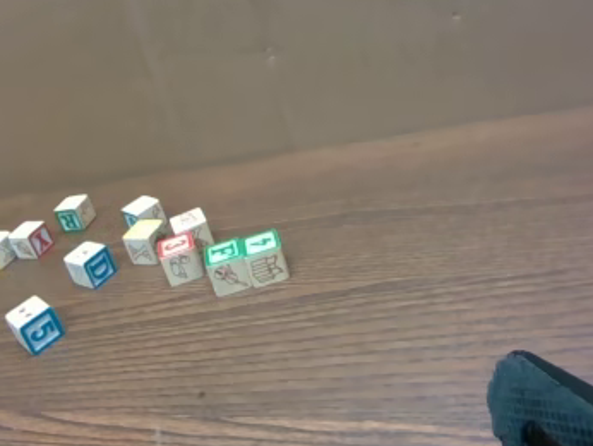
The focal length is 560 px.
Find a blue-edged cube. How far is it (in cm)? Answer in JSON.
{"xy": [33, 321], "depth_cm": 44.0}
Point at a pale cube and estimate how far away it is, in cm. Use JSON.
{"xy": [177, 251], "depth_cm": 46.6}
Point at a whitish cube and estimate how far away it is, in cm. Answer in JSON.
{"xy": [227, 270], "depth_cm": 43.3}
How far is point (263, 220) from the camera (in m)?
0.53
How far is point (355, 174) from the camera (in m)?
0.55
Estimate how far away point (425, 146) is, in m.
0.56
